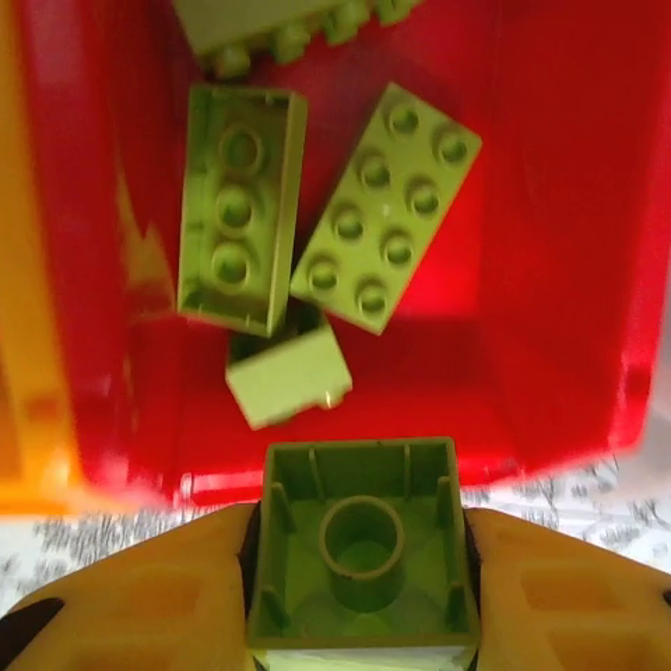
Quick check: width of the green lego @ x=410, y=164? [cm] Round it. Digits only.
3
Along whichever side is longest, how long is the green lego @ x=410, y=164? [cm] Round it. Digits only.
6
Work out how far the green lego @ x=410, y=164 is from the camera's viewpoint. [cm] Round it. Digits only.
15
